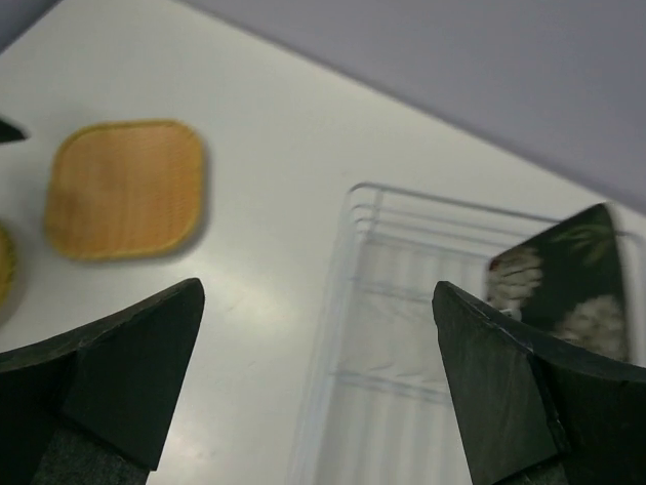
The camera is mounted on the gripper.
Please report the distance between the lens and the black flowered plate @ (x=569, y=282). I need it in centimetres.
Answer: 34.7 centimetres
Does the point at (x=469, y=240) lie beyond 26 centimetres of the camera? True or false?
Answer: True
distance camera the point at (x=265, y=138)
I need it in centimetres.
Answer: 56.1 centimetres
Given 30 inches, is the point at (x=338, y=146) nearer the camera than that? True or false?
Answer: True
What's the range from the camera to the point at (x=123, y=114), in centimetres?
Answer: 57.9 centimetres
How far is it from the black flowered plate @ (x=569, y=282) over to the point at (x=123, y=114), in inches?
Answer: 23.4 inches
